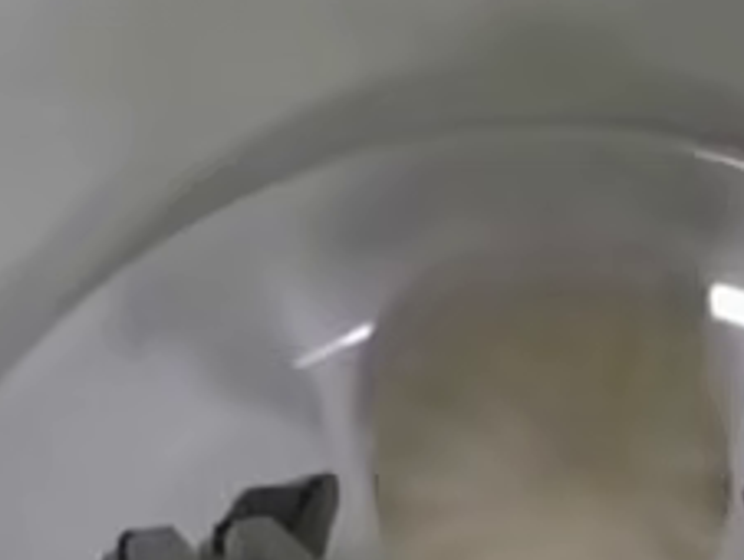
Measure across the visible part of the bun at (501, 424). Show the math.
True span ≈ 8.3 cm
Endpoints: (363, 424), (729, 424)
Span in the image = 729 - 363 = 366 px
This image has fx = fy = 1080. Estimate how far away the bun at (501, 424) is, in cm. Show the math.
Distance = focal length * true span / span in the image = 1080 * 8.3 / 366 = 24.5 cm
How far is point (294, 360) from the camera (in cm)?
23.0
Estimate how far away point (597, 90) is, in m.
0.257
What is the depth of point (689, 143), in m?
0.233
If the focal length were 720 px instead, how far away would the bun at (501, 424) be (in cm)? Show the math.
Distance = focal length * true span / span in the image = 720 * 8.3 / 366 = 16.3 cm
